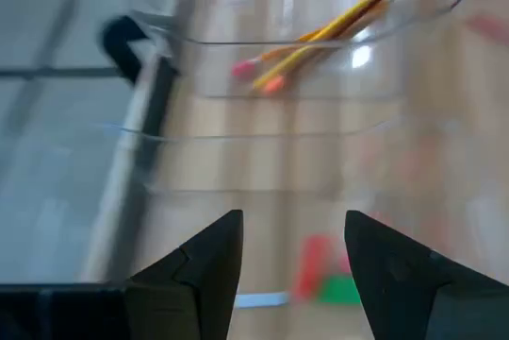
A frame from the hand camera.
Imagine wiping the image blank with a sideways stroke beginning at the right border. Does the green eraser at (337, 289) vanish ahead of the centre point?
Yes
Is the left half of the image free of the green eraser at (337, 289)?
Yes
